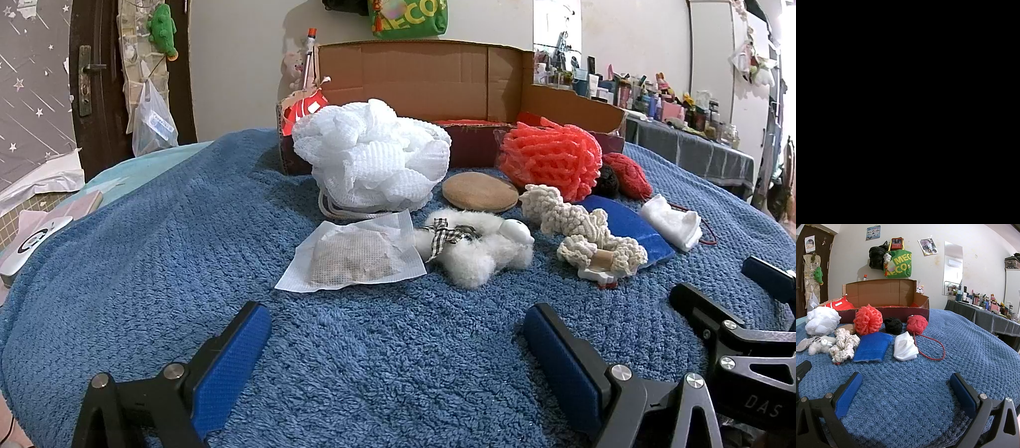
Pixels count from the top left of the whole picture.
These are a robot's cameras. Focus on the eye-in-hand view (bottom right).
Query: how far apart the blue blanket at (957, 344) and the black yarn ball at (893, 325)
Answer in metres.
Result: 0.127 metres
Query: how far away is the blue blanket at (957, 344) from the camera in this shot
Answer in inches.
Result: 7.1 inches
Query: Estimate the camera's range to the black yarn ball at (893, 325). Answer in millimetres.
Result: 204 millimetres
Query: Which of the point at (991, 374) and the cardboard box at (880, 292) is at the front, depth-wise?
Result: the point at (991, 374)
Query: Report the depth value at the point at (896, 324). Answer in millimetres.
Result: 206 millimetres
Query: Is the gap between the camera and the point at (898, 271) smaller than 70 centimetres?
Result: no
